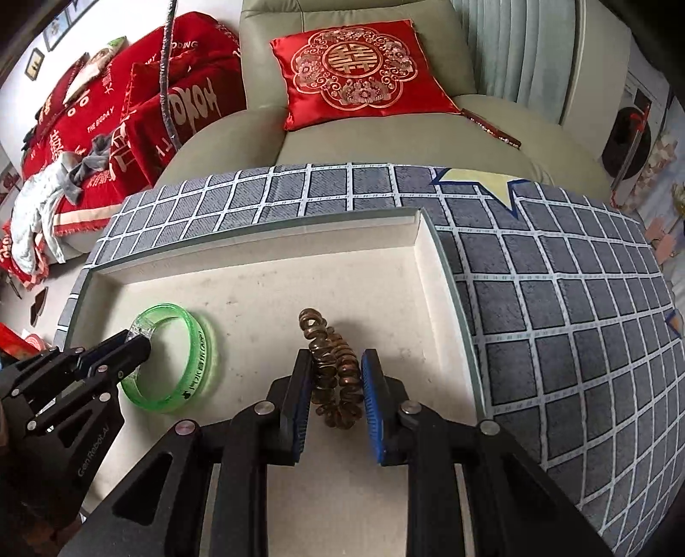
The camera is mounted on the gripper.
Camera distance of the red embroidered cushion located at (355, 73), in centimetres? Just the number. 45.5
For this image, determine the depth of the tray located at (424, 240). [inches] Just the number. 6.0
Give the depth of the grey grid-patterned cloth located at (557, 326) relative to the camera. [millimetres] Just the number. 134
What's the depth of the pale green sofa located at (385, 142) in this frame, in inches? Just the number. 16.5
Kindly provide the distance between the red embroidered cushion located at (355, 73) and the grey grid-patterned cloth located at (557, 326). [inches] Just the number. 24.9
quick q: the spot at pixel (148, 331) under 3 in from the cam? no
